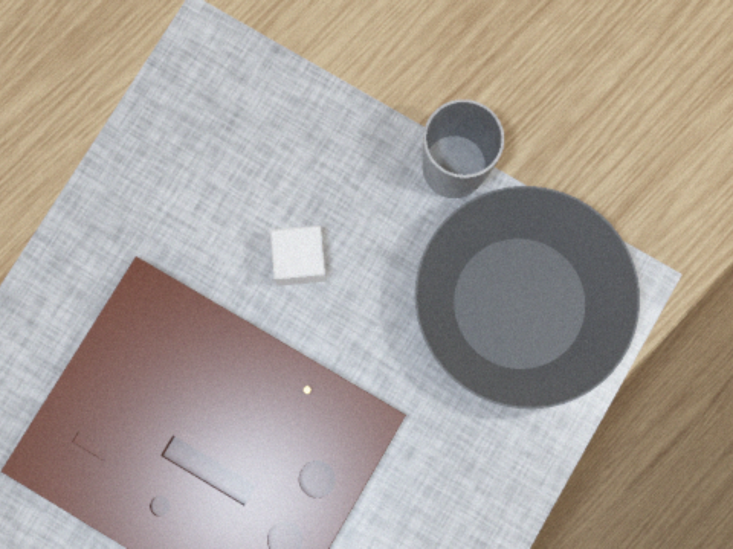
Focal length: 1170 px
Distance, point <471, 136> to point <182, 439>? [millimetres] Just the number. 273
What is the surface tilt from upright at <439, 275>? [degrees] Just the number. 36
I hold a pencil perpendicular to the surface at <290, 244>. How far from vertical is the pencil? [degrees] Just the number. 0
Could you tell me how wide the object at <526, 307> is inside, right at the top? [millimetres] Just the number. 138
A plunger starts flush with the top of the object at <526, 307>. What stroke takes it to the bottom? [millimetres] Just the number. 36
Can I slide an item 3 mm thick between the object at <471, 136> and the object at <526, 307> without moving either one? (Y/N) Y
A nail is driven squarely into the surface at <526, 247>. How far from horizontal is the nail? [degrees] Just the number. 89
